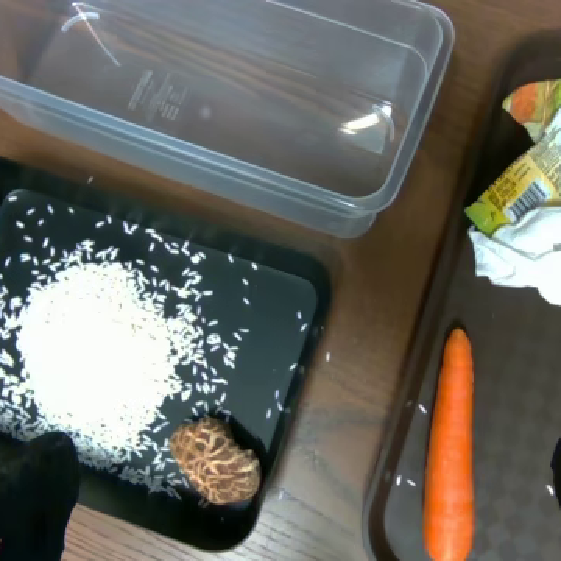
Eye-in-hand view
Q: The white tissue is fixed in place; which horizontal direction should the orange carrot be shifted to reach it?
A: Right
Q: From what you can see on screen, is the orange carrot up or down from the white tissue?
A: Down
